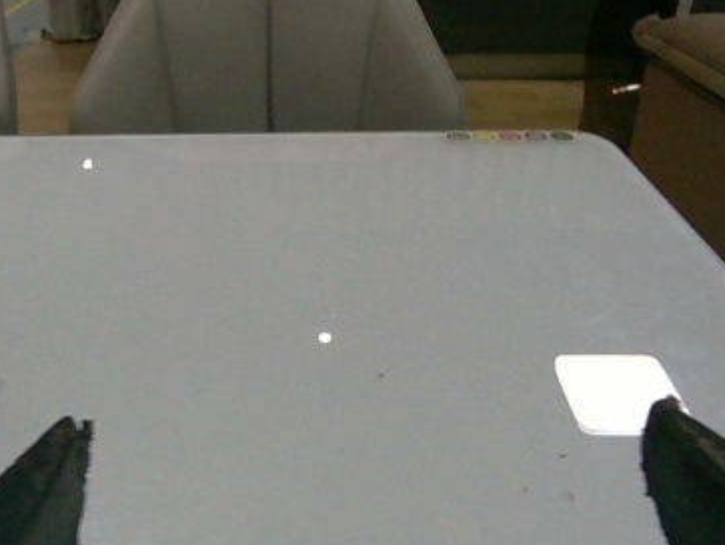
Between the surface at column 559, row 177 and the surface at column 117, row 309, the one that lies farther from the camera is the surface at column 559, row 177.
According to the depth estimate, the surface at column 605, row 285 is 25.6 in from the camera.
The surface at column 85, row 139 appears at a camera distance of 33.9 in.
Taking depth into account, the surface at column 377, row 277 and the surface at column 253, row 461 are 8.9 in apart.
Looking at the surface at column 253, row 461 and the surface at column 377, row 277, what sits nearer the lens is the surface at column 253, row 461.
